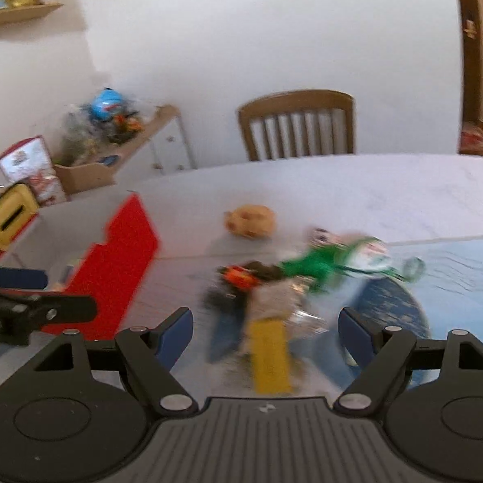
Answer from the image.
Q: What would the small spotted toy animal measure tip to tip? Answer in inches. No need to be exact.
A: It's 3 in long.
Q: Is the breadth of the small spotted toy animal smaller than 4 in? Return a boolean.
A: True
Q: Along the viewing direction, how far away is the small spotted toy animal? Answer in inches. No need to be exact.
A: It's 17 in away.
